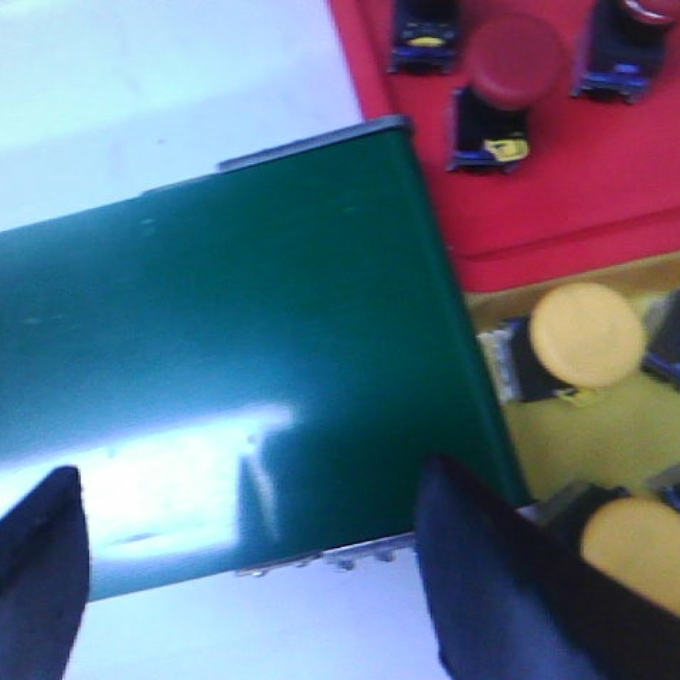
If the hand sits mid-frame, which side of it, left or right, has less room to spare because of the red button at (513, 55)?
right
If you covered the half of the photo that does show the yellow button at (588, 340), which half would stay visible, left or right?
left
